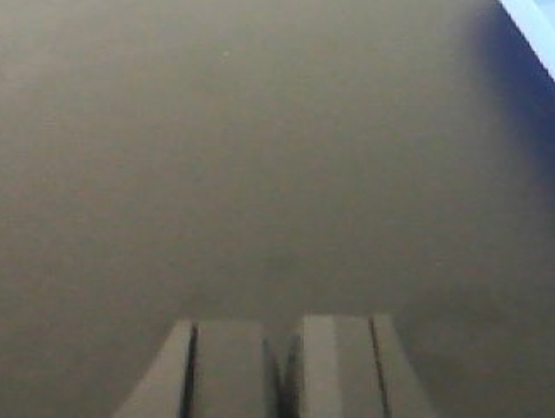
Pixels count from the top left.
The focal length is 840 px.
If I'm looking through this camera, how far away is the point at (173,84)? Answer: 17.0 in
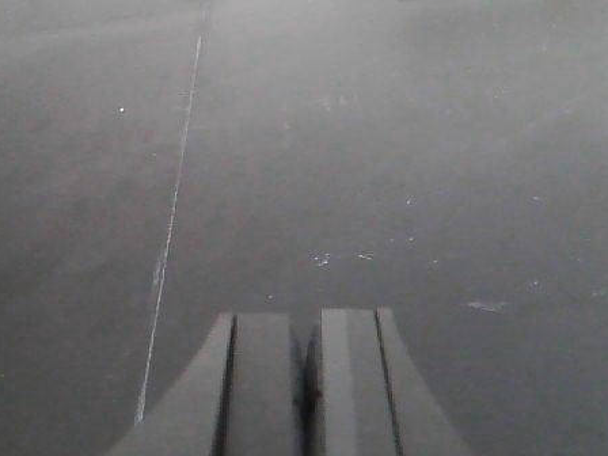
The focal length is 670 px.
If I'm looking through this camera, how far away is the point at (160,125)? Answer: 18.2 in
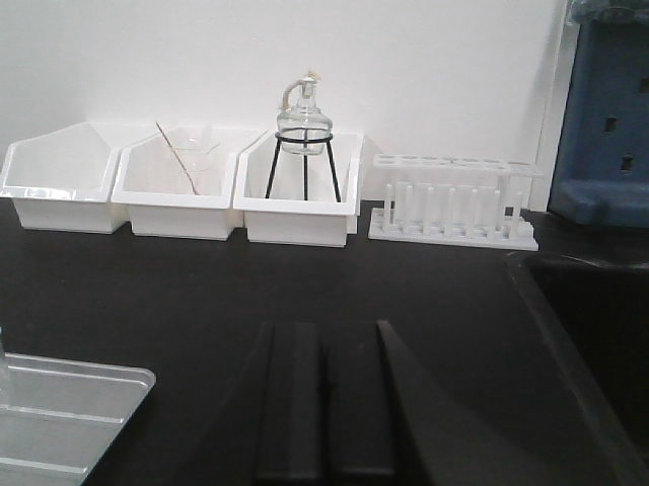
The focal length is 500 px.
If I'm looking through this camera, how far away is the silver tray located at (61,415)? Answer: 14.2 in
